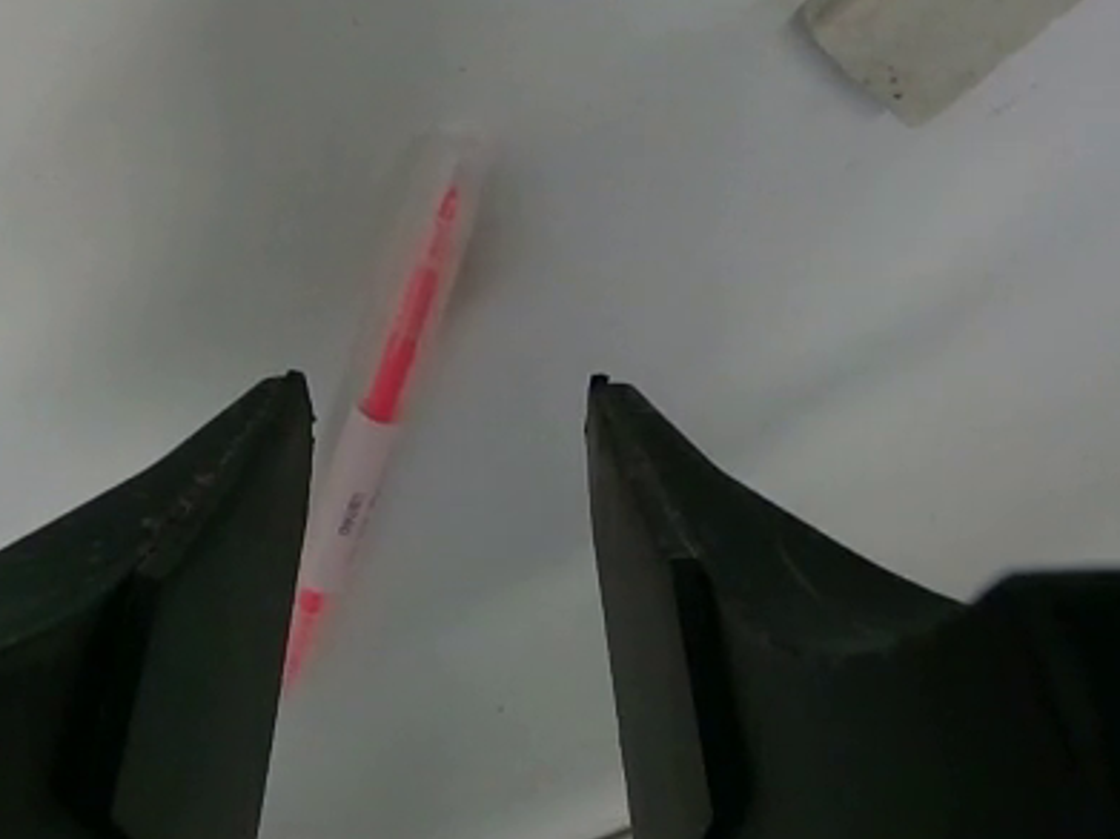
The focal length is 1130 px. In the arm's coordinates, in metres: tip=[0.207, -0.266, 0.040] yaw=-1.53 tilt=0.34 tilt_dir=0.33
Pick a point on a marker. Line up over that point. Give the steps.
Marker: pixel (448, 161)
Spot straight below the gripper: (472, 267)
Error right in the picture ~ -0.003 m
Error up in the picture ~ 0.019 m
Picture right, in the arm's axes = (cos(yaw), sin(yaw)) = (cos(-1.53), sin(-1.53)) = (0.041, -0.999)
Picture up, in the arm's axes = (-sin(yaw), cos(yaw)) = (0.999, 0.041)
Move = error right * picture right + error up * picture up = -0.003 * (0.041, -0.999) + 0.019 * (0.999, 0.041) = (0.019, 0.004) m
New position = tip + move = (0.207, -0.266) + (0.019, 0.004) = (0.226, -0.262) m
Length of the move = sqrt(0.019**2 + 0.004**2) = 0.019 m
Lined up already (within 0.02 m)? 0.019 < 0.02, so yes
